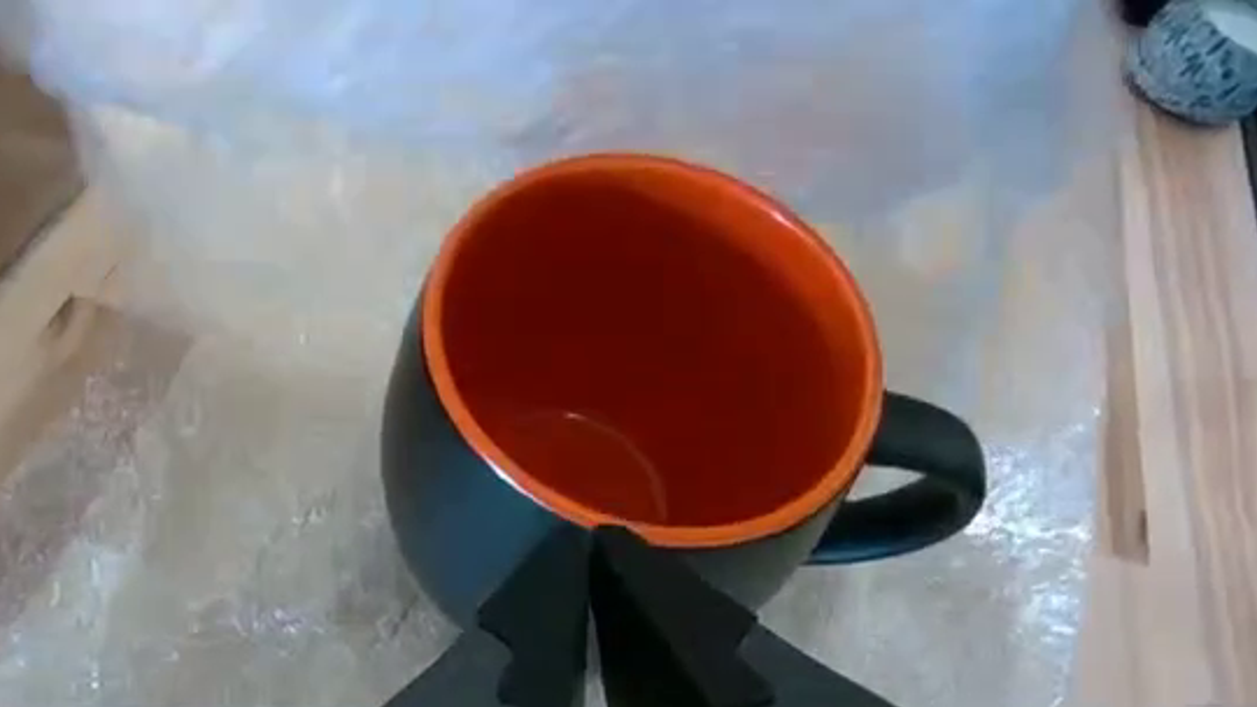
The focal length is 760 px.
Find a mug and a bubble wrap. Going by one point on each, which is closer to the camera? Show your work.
Mug: at (636, 380), depth: about 18.2 cm
Bubble wrap: at (192, 582), depth: about 21.7 cm
Comparison: 18.2 < 21.7
Answer: mug
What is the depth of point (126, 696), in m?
0.20
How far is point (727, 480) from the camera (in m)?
0.17
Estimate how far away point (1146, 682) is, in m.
0.23
